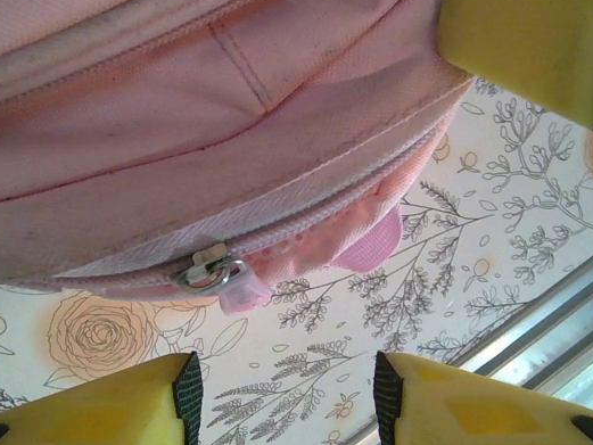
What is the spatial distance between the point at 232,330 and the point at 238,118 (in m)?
0.113

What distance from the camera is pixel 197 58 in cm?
8.9

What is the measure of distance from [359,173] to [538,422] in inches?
2.20

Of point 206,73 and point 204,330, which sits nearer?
point 206,73

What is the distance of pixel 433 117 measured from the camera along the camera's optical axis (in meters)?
0.096

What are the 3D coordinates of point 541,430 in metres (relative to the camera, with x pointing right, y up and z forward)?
(0.034, -0.029, 0.063)

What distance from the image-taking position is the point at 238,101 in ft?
0.306

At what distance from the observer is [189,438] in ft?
0.277

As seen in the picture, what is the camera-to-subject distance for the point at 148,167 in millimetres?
91

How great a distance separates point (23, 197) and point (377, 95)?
0.248 ft

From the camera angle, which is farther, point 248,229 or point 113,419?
point 248,229

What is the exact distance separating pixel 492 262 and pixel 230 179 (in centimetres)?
17.5

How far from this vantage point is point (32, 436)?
61 mm

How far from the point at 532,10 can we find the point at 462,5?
0.018 meters

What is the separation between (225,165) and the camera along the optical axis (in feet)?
0.302

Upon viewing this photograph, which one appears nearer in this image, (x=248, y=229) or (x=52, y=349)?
(x=248, y=229)

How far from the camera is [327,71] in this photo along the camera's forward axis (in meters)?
0.095

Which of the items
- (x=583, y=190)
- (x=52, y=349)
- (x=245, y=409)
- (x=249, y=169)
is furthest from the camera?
(x=583, y=190)

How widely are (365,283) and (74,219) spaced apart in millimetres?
140

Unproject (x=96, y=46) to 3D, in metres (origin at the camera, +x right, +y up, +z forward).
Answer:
(-0.038, 0.033, 0.080)

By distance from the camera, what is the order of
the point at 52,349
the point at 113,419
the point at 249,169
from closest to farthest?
the point at 113,419, the point at 249,169, the point at 52,349

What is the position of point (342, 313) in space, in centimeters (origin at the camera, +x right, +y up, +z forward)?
(2.0, -4.1, 20.0)

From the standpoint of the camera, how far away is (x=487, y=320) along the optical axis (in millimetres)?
231
